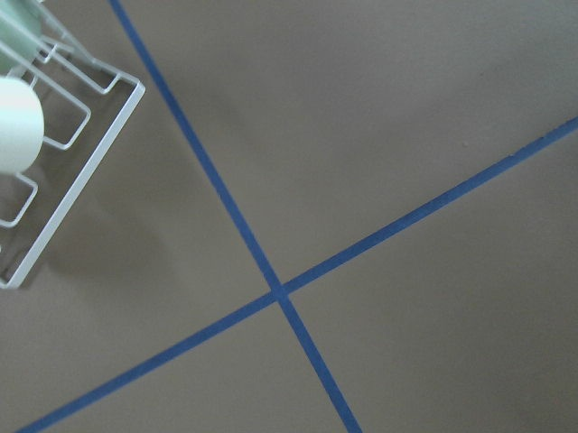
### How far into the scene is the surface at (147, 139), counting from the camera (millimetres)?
384 mm

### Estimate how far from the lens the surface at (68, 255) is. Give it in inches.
14.6 in

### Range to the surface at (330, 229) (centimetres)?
35.9 cm

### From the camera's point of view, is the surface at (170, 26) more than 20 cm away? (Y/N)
Y

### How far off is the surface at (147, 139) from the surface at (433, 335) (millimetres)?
301 mm

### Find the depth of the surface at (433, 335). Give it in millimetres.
338 mm

